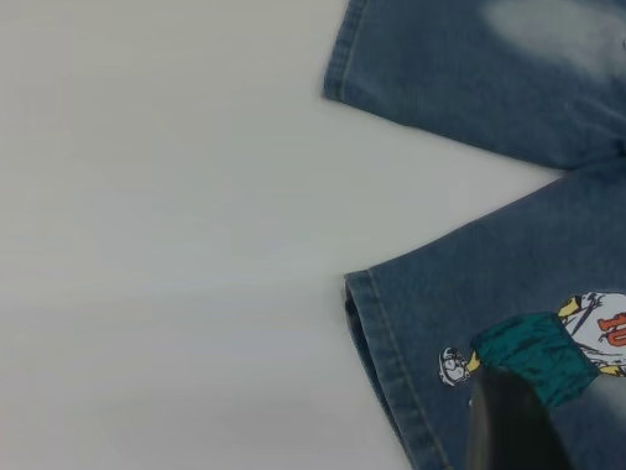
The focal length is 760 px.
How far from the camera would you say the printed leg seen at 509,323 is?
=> 48.1cm
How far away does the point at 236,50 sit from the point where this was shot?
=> 63.9cm
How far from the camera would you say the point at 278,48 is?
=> 64.2cm
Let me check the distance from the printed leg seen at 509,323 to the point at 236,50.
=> 32.4cm
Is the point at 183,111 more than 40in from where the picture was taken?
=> No
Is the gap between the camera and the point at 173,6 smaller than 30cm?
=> No
